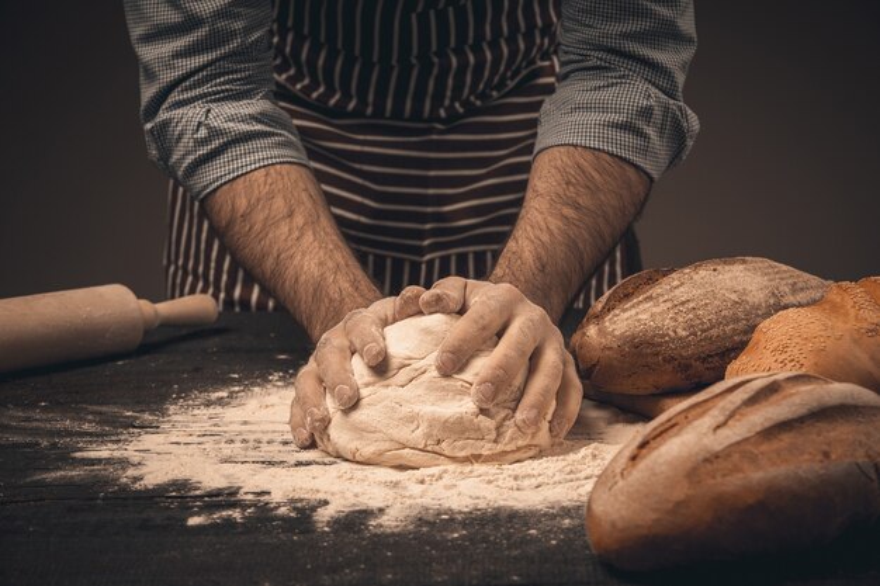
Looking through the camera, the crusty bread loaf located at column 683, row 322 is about 4.8 ft away.
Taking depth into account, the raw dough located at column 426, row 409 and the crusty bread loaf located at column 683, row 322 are 0.8 ft apart.
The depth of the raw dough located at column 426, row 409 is 4.6 ft.
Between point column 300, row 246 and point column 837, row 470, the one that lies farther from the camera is point column 300, row 246.
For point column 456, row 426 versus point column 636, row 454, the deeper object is point column 456, row 426.
